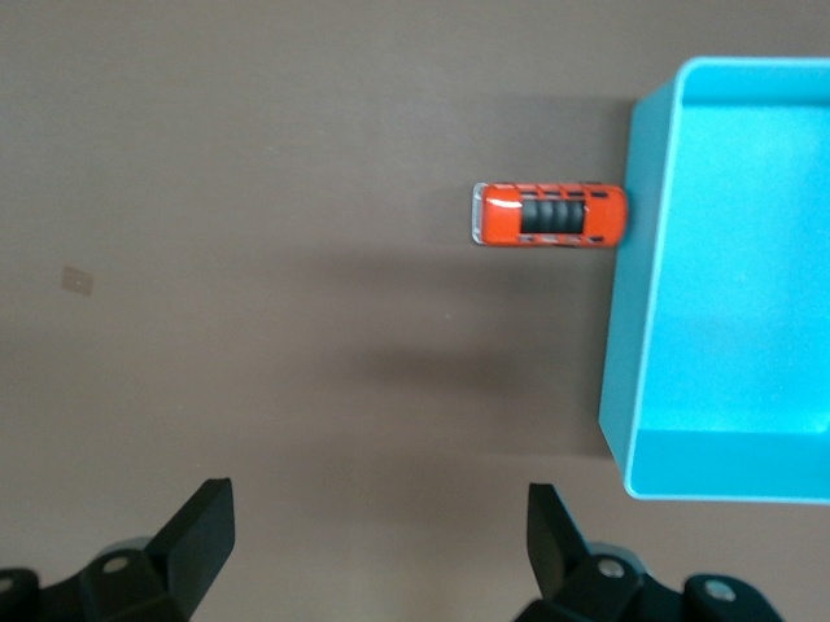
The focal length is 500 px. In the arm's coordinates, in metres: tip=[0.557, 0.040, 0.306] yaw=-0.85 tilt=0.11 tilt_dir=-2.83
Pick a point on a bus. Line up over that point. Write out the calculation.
Bus: at (551, 215)
Where the gripper would land: (418, 305)
Offset right in the image ≈ 0.105 m
Offset up in the image ≈ 0.082 m
Image right, in the arm's axes = (cos(yaw), sin(yaw)) = (cos(-0.85), sin(-0.85)) = (0.660, -0.751)
Image up, in the arm's axes = (-sin(yaw), cos(yaw)) = (0.751, 0.660)
Move = offset right × image right + offset up × image up = 0.105 × (0.660, -0.751) + 0.082 × (0.751, 0.660) = (0.131, -0.025) m
New position = tip + move = (0.557, 0.040) + (0.131, -0.025) = (0.688, 0.015) m
Distance to move = √(0.131² + (-0.025)²) = 0.133 m
Lined up to begin with (within 0.02 m)? 0.133 ≥ 0.02, so no
